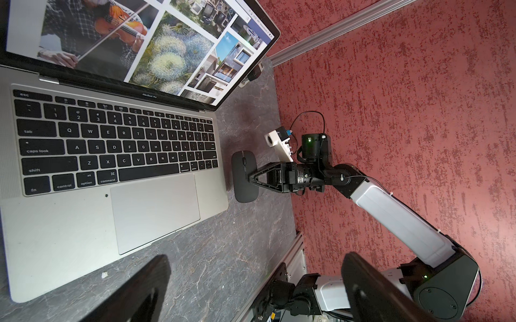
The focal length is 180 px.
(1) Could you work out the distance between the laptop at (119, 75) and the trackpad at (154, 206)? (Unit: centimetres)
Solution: About 18.0 centimetres.
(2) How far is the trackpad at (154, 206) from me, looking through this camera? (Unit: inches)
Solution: Approximately 11.1 inches.
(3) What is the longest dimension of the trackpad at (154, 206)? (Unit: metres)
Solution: It's about 0.131 metres long.
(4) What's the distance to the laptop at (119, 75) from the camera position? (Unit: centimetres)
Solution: About 24.3 centimetres.
